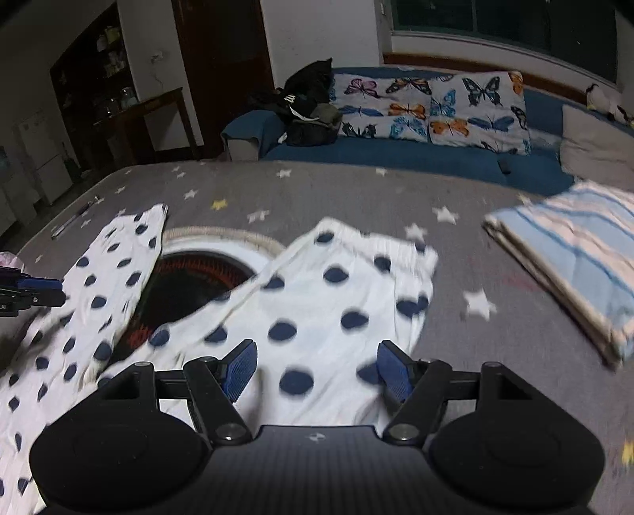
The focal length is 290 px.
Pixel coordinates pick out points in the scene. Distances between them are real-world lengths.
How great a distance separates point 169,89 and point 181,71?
0.253m

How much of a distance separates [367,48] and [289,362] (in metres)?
1.990

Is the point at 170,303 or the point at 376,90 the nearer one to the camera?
the point at 170,303

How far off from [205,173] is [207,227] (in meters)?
0.191

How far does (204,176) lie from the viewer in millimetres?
454

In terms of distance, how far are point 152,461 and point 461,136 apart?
1646 mm

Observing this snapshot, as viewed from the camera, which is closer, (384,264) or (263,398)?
(263,398)

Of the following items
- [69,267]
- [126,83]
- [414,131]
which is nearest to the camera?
[69,267]

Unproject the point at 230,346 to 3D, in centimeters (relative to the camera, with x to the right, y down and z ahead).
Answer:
(-6.3, 5.1, 20.2)

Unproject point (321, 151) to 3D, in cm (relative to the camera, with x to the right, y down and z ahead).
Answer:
(1.7, -58.3, 131.0)

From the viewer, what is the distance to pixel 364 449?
5.0cm

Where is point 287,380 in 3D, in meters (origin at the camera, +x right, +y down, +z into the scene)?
(-0.019, 0.065, 0.176)

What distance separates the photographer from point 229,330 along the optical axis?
212mm

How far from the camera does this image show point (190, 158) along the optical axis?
2.602 meters

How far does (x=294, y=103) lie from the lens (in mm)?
1347

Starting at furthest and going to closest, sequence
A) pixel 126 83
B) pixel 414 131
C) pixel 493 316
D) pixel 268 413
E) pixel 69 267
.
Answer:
pixel 126 83 → pixel 414 131 → pixel 69 267 → pixel 493 316 → pixel 268 413

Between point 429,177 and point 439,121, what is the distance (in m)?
1.298

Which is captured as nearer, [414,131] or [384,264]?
[384,264]

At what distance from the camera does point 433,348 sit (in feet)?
0.604

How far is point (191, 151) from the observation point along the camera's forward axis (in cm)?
250.8

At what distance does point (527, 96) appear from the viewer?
1.108m

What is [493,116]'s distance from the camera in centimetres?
120.2

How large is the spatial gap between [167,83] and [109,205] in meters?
2.511
